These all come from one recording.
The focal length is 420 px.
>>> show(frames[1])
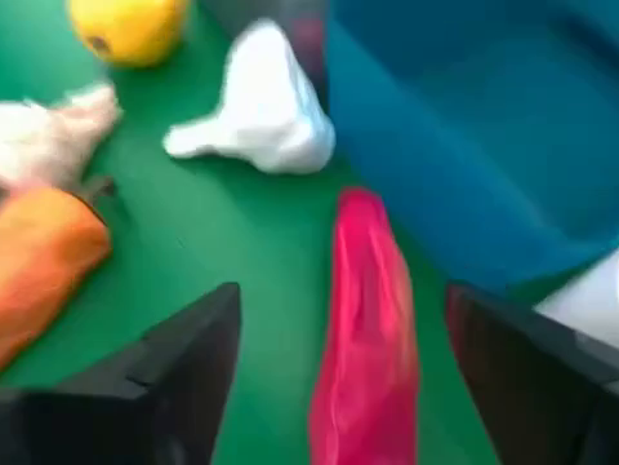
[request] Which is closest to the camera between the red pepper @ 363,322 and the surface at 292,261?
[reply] The red pepper @ 363,322.
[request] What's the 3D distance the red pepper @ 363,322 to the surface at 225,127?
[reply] 10.1 cm.
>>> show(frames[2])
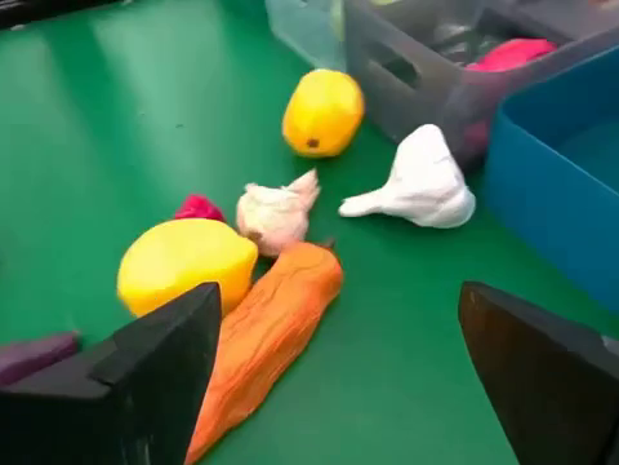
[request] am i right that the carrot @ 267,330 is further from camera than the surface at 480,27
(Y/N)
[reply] N.
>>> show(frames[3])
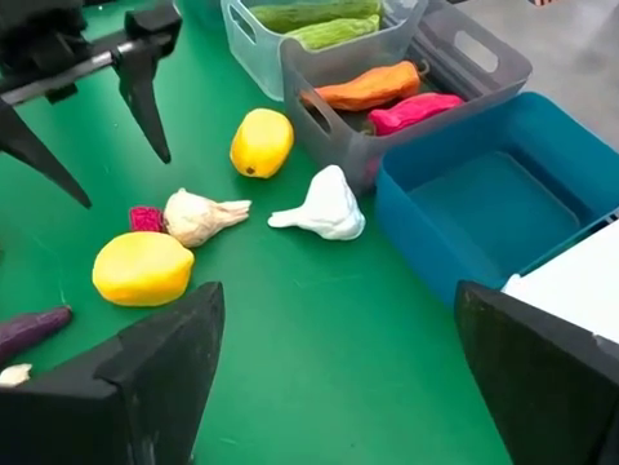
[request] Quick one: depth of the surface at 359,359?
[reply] 30.2 cm.
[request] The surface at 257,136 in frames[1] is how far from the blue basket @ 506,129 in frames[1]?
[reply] 14.3 cm.
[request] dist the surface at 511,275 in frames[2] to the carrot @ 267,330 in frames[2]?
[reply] 14.6 cm.
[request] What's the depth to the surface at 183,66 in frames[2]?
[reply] 38.7 cm.
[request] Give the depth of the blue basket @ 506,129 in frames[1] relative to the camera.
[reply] 23.2 cm.
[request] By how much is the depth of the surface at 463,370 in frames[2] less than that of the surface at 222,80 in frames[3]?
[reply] 25.2 cm.
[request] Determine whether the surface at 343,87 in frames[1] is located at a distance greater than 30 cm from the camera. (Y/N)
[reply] N.
